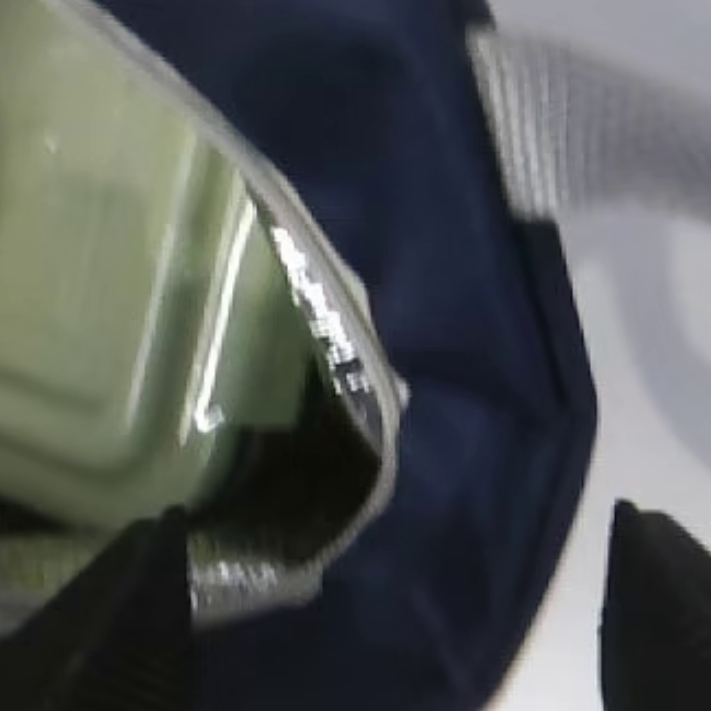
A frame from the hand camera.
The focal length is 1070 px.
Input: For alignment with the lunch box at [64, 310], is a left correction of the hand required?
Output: Yes.
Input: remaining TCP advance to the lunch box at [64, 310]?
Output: 0.101 m.
